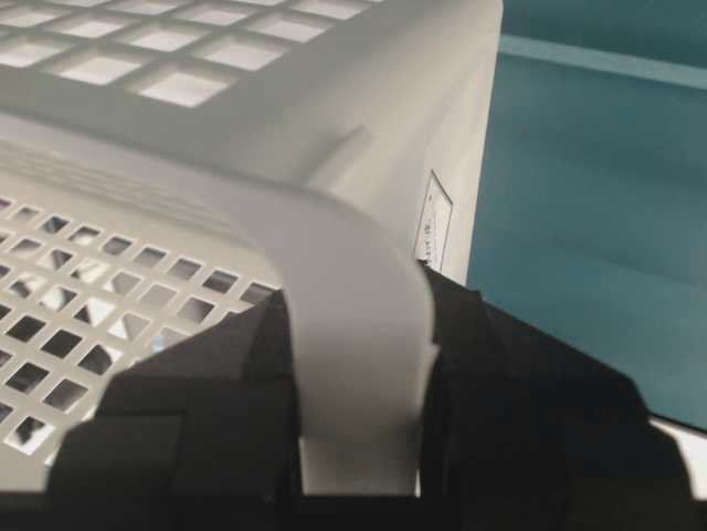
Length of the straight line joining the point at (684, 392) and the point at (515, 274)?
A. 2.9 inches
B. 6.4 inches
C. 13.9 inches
B.
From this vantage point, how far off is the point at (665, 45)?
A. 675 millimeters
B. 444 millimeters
B.
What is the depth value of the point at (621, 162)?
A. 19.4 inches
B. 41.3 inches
A.
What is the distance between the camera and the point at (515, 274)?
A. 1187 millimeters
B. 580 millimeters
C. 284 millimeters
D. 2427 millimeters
B.
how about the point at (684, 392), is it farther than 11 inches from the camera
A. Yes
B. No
A.
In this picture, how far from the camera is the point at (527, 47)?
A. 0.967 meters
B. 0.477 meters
B.
